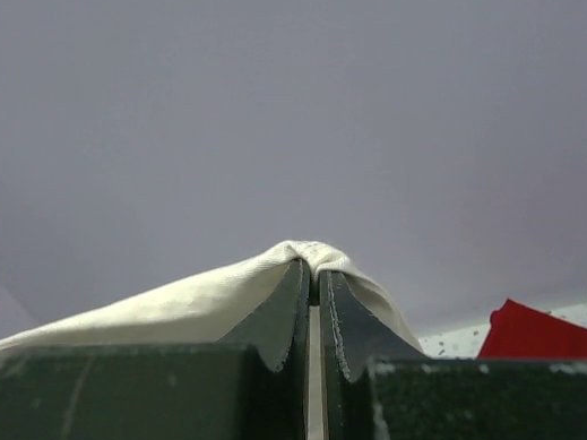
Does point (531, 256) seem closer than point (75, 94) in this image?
No

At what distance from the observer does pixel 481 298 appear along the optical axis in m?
0.839

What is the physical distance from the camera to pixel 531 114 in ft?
2.084

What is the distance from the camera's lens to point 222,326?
0.155 metres

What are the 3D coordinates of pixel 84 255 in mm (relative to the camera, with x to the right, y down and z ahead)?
(-407, 68, 887)

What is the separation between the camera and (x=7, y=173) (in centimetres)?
79.9

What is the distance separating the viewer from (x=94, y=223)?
84.0 centimetres

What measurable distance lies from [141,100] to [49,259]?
1.378 ft

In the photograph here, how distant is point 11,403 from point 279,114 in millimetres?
672

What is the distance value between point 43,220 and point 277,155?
0.469 meters

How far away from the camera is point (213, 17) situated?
24.15 inches

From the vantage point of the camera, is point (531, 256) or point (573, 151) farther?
point (531, 256)

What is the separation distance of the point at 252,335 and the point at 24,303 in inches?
42.50

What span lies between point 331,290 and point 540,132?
0.665 metres

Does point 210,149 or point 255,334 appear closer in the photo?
point 255,334

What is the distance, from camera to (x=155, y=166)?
75.8cm

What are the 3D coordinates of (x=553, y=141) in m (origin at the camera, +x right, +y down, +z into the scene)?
(0.398, -0.120, 0.654)

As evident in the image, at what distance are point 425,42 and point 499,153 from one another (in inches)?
8.31

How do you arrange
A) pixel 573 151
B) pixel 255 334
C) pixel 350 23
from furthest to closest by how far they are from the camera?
pixel 573 151
pixel 350 23
pixel 255 334

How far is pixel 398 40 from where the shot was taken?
602 mm

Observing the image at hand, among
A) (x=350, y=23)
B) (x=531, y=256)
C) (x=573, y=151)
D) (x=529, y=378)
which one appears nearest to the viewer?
(x=529, y=378)

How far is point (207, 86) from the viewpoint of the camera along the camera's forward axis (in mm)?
670

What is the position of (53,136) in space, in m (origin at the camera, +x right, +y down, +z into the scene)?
(-0.392, -0.137, 0.746)
